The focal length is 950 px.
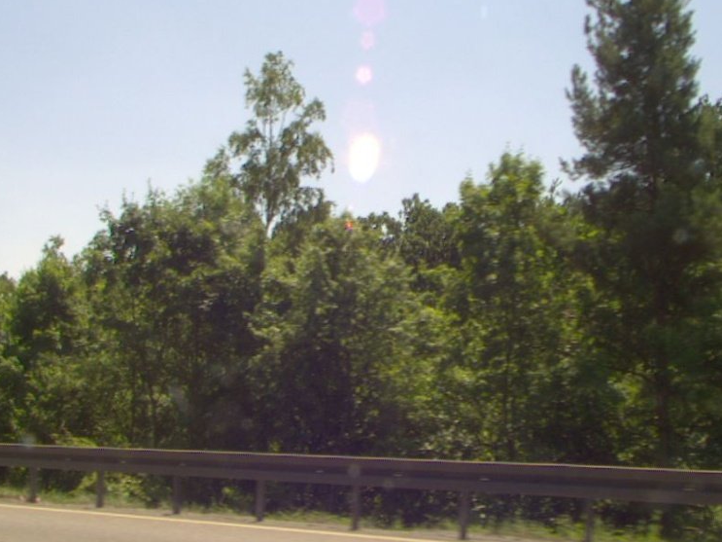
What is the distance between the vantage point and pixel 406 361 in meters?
18.9

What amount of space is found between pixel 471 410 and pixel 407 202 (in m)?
35.0

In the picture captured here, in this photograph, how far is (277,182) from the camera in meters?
27.2

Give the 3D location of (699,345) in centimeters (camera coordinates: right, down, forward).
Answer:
(588, 128, 1684)

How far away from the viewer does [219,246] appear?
2190 cm

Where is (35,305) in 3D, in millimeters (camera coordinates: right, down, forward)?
(-9363, 921, 27065)

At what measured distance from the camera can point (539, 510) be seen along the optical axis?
65.6 ft

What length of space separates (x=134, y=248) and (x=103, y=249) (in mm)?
716

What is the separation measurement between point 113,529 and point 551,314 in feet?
42.3

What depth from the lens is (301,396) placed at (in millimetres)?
20400

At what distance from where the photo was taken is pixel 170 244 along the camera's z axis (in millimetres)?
21282

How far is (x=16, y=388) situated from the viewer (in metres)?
28.6

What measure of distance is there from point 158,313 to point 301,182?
658 cm

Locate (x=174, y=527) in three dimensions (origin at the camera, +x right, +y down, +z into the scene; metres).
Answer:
(-2.01, 2.65, 9.98)

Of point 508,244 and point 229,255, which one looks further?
point 229,255

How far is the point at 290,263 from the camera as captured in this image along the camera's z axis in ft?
73.3

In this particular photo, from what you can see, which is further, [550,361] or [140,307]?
[140,307]

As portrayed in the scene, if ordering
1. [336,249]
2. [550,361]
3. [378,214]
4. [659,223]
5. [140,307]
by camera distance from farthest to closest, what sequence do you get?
1. [378,214]
2. [140,307]
3. [336,249]
4. [550,361]
5. [659,223]

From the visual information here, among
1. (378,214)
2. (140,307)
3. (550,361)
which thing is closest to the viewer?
(550,361)

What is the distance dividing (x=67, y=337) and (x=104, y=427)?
9.87 feet

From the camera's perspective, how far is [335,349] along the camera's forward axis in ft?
65.0

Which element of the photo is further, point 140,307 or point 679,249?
point 140,307

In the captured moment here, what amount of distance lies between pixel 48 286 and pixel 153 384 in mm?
7573
